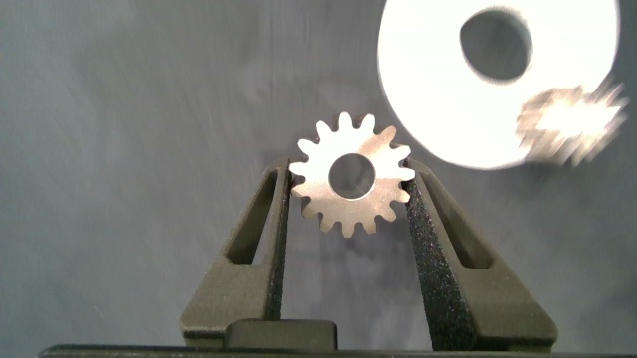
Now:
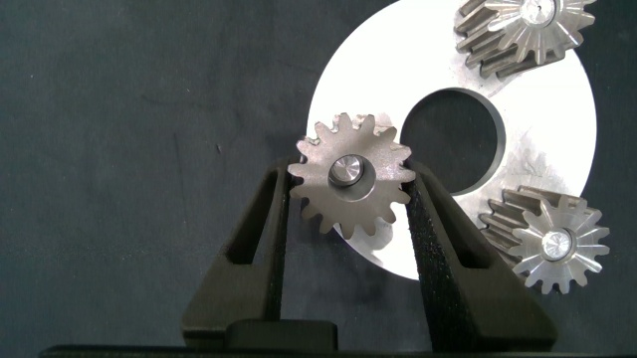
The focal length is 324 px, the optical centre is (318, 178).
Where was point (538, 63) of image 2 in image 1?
out of view
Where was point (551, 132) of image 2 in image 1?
[579, 44]
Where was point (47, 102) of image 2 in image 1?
out of view
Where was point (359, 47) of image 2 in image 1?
out of view
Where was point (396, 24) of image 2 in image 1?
out of view
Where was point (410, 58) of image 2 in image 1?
out of view
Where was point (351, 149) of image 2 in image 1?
moved
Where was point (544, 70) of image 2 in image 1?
out of view
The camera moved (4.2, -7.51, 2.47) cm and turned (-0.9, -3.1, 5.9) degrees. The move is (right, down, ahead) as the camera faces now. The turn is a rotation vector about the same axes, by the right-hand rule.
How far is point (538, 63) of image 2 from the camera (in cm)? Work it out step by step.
Same point in image 1: out of view, so can't triangulate
Depth by eye ≈ 12.1 cm
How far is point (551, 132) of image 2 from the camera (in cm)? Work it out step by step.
Same point in image 1: (579, 44)
Lens distortion: small
With the camera's turn undone = (579, 44) rotated by (0.9, 3.1, -5.9) degrees = (595, 3)
Parallax in y = 3 - 132 = -129 px
Pixels from centre = 3 - 178 = -175 px
Depth = (focal length · move down - pixels from centre · move ahead) / parallax = (324 · (-7.51) - (-175) · 2.47) / (-129) = (-2433.24 - (-432.25)) / (-129) = -2000.99 / (-129) = 15.5 cm
